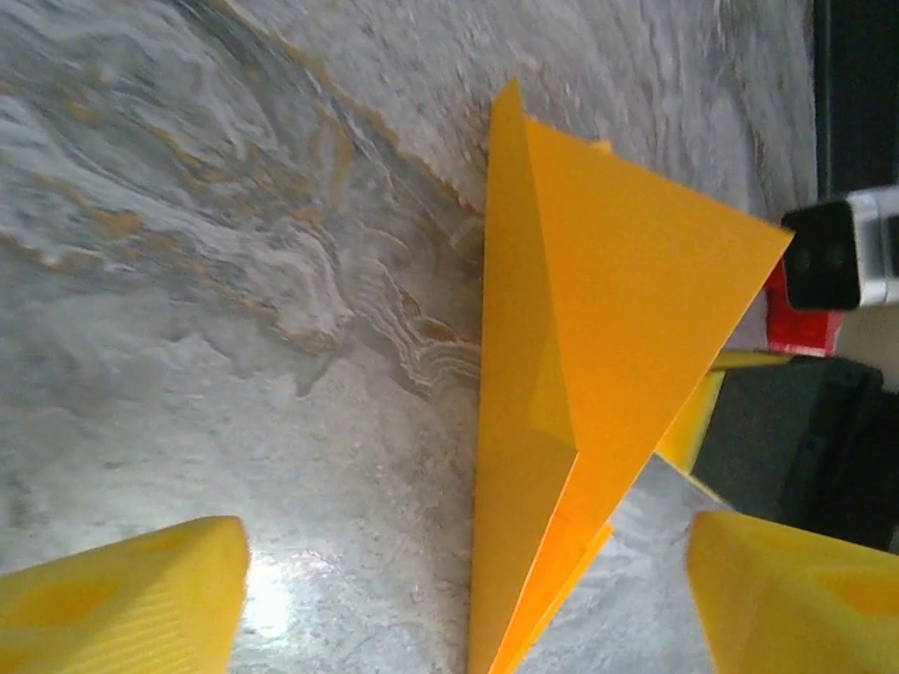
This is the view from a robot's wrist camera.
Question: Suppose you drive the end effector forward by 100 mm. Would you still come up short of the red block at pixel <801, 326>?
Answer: Yes.

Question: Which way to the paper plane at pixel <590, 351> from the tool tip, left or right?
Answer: Right.

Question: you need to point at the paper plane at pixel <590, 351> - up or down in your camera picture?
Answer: Up.

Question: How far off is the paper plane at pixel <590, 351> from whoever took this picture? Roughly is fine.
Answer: Approx. 133 mm.

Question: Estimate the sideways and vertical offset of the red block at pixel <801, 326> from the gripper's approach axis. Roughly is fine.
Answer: Right: 201 mm / down: 62 mm.

